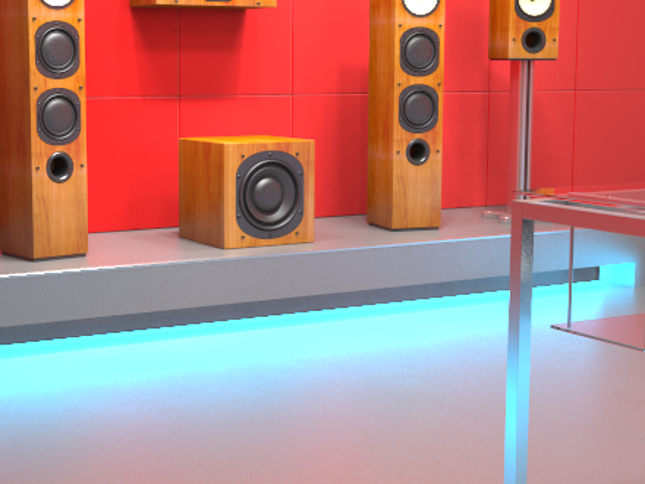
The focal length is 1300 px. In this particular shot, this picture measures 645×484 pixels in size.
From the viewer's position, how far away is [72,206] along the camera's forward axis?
164 inches

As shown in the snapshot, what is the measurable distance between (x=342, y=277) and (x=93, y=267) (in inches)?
36.0

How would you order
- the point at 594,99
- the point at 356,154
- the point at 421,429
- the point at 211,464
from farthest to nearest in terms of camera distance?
the point at 594,99 > the point at 356,154 > the point at 421,429 > the point at 211,464

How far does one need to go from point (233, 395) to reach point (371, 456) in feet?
2.07

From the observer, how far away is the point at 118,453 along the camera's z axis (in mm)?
2925

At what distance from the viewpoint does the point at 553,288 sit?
5.17m

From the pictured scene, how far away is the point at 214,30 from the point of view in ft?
16.3

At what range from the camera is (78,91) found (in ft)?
13.5

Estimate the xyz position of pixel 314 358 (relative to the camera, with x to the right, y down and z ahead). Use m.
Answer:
(-0.03, 0.35, 3.90)

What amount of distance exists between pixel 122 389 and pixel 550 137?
301cm

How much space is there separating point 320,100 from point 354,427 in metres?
2.32

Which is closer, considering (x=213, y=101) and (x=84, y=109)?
(x=84, y=109)

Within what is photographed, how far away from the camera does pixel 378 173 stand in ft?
16.3

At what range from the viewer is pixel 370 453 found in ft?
9.70

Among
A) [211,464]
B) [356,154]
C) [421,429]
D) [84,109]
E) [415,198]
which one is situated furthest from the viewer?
[356,154]

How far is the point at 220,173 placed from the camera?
14.4ft

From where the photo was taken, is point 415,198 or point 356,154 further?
point 356,154

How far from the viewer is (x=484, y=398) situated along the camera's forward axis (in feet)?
11.4

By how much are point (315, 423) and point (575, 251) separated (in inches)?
82.5

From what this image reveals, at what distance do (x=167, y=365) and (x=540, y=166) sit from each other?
8.72 ft

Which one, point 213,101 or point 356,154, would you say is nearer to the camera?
point 213,101

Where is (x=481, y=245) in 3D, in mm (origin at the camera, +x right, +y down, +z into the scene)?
(575, 13, 4762)

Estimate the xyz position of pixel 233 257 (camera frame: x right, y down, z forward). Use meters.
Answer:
(-0.29, 0.05, 4.21)
